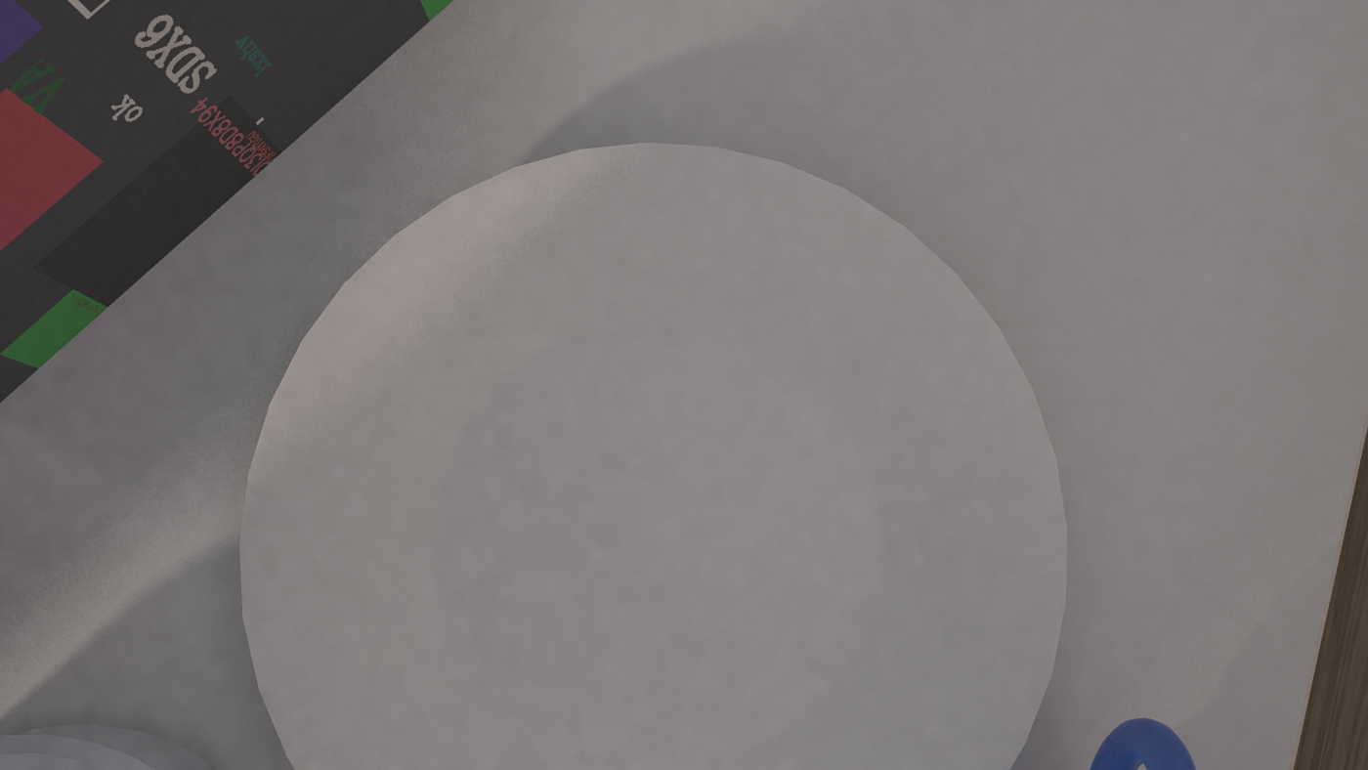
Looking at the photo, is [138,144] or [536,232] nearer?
[138,144]

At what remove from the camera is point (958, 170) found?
1.195 ft

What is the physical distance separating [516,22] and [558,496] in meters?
0.142

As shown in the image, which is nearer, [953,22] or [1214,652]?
[1214,652]

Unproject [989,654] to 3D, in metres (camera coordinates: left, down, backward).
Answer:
(-0.079, 0.070, -0.325)

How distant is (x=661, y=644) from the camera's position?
0.337m

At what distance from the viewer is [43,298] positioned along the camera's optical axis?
330 mm

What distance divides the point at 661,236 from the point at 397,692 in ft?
0.463

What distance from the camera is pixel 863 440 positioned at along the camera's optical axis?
346mm

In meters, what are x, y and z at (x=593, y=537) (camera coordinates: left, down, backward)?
(0.025, 0.042, -0.342)

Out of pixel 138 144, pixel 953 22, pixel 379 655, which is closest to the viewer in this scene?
pixel 138 144

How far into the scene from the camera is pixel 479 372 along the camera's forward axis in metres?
0.348

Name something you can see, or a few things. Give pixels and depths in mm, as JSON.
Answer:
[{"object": "plate", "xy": [654, 489], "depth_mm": 345}]

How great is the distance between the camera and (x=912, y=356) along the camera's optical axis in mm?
341

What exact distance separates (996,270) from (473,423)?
0.155 metres

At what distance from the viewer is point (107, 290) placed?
1.150 ft

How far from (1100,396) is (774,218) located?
0.344ft

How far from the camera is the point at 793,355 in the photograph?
0.350 metres
